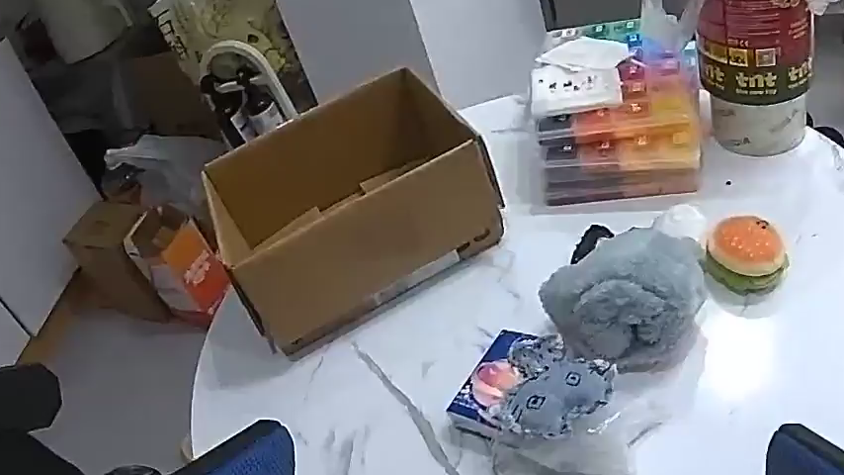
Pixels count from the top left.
Which side should I shove the grey plush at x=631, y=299 from, right or left, so it slides out of the frame across the closer side edge? left
Measuring sideways from the burger toy, which edge of the frame, right or left, could a ruler reach in the shortest distance? right
